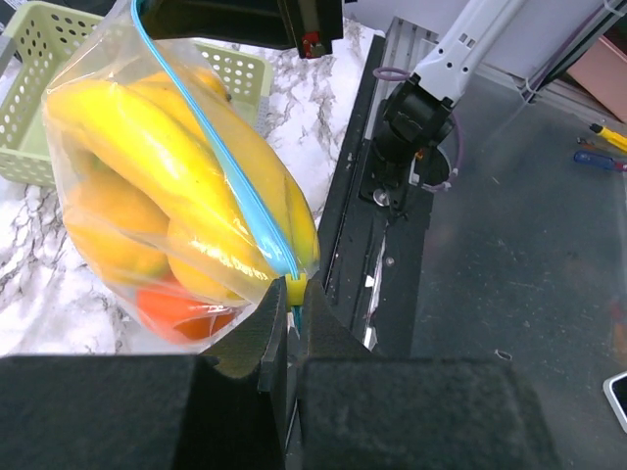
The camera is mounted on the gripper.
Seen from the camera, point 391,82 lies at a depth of 26.2 in.
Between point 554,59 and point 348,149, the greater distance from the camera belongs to point 554,59.
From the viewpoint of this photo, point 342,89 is 24.9 in away.
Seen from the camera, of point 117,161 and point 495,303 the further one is point 495,303.
